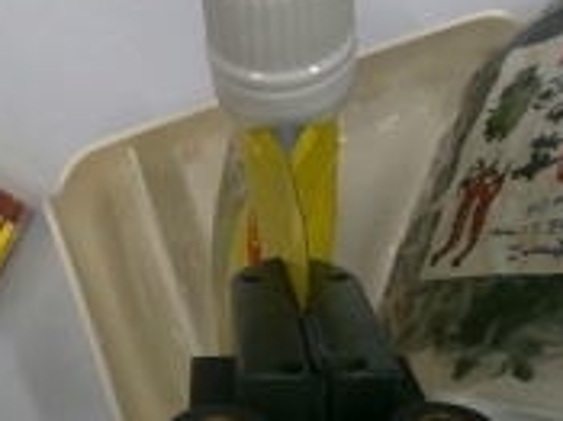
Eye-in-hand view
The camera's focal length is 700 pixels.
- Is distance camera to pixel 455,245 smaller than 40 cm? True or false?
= true
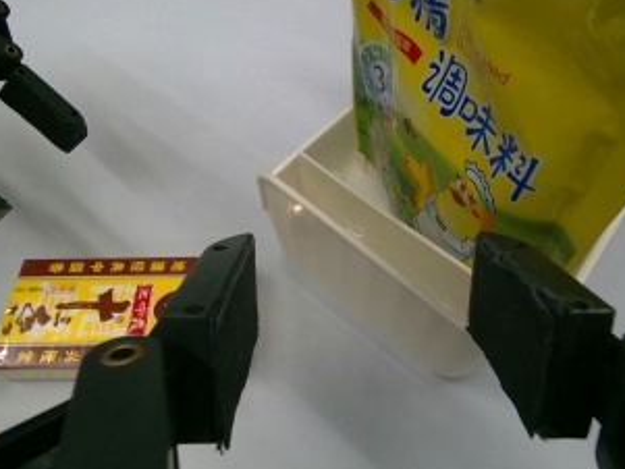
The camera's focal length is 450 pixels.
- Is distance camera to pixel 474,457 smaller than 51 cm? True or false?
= true
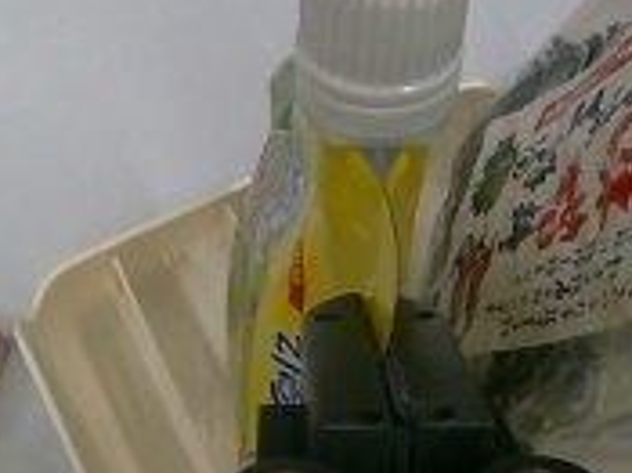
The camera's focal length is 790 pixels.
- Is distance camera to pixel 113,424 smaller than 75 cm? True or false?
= true
